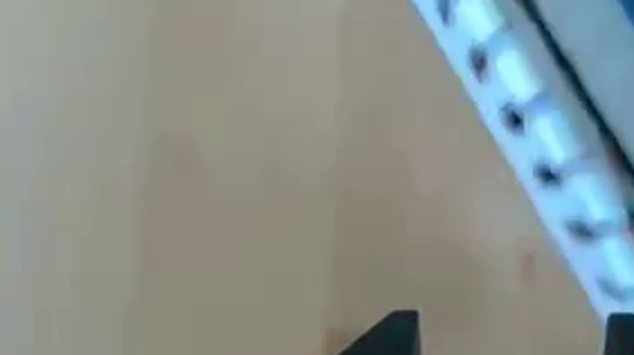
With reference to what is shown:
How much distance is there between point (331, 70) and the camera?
7.45 inches

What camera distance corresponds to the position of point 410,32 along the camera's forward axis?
187 millimetres

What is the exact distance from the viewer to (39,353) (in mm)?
194

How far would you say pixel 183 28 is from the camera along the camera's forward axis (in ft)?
0.63

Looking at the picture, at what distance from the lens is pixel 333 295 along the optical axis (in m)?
0.19

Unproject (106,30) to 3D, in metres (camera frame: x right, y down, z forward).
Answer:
(-0.050, -0.036, 0.192)

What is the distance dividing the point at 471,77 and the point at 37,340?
0.414 feet

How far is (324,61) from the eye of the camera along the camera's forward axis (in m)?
0.19

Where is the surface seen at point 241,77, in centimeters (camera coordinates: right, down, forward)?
(-1.8, -2.5, 19.1)

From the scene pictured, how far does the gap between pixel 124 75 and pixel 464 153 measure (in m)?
0.09

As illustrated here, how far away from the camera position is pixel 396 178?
18.7 centimetres

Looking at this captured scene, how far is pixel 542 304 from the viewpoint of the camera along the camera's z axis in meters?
0.18

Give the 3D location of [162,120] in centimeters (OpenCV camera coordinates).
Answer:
(-3.7, -1.4, 19.3)

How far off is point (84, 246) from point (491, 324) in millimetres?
105

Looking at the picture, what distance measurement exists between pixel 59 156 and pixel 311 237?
6.5 centimetres

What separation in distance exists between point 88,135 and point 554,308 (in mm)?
126

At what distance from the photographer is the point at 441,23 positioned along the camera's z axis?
0.585 ft

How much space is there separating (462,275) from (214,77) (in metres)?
0.08
